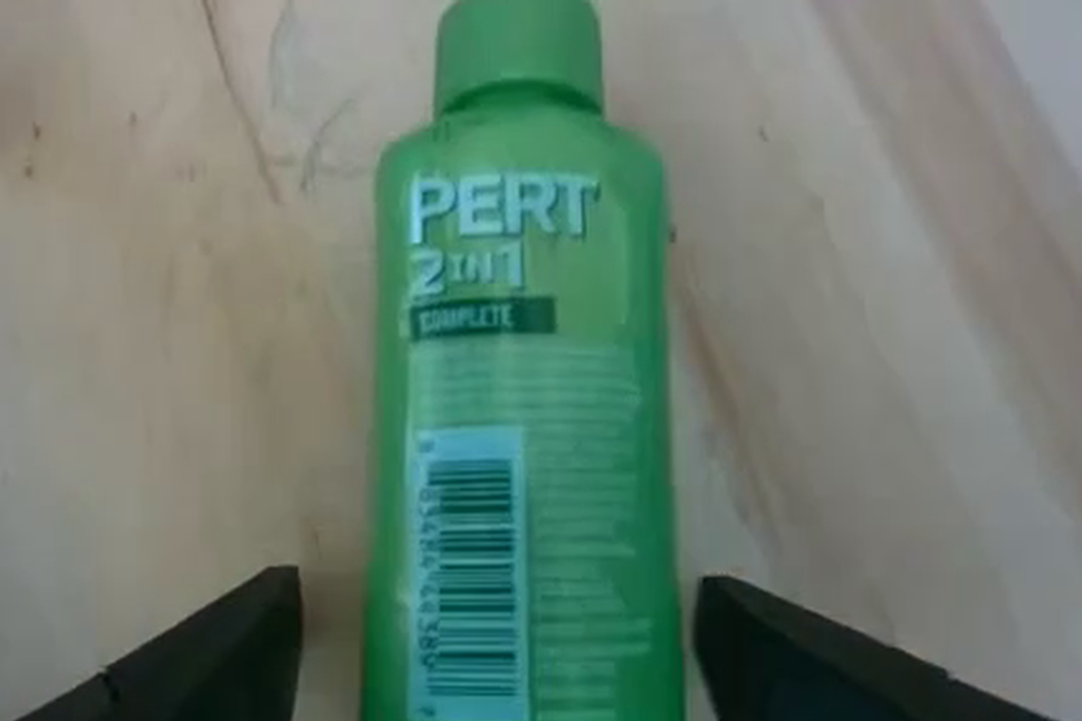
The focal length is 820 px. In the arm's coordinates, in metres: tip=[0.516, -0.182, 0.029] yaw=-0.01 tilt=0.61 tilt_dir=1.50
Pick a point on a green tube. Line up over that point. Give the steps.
Green tube: at (524, 636)
Where the gripper would land: (502, 606)
Error right in the image ≈ -0.001 m
Error up in the image ≈ -0.005 m
Image right, in the arm's axes = (cos(yaw), sin(yaw)) = (cos(-0.01), sin(-0.01)) = (1.000, -0.010)
Image up, in the arm's axes = (-sin(yaw), cos(yaw)) = (0.010, 1.000)
Move = error right × image right + error up × image up = -0.001 × (1.000, -0.010) + (-0.005) × (0.010, 1.000) = (-0.001, -0.005) m
Target = tip + move = (0.516, -0.182) + (-0.001, -0.005) = (0.515, -0.187) m
Distance to move = √((-0.001)² + (-0.005)²) = 0.005 m
Already lined up (within 0.02 m)? 0.005 < 0.02, so yes
